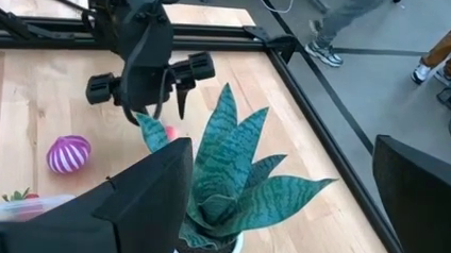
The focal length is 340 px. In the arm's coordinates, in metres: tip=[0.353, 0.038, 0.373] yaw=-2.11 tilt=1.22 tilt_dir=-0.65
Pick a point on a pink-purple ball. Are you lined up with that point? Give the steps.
Pink-purple ball: pixel (68, 154)
Where the gripper would land, going straight down: below the image
Offset right in the image ~ -0.162 m
Offset up in the image ~ 0.219 m
Image right, in the arm's axes = (cos(yaw), sin(yaw)) = (cos(-2.11), sin(-2.11)) = (-0.513, -0.858)
Image up, in the arm's axes = (-sin(yaw), cos(yaw)) = (0.858, -0.513)
Move = offset right * image right + offset up * image up = -0.162 * (-0.513, -0.858) + 0.219 * (0.858, -0.513) = (0.271, 0.027) m
Goal = tip + move = (0.353, 0.038) + (0.271, 0.027) = (0.624, 0.065) m
Length of the move = sqrt(0.271**2 + 0.027**2) = 0.272 m
Lined up (within 0.02 m)? 0.272 >= 0.02, so no
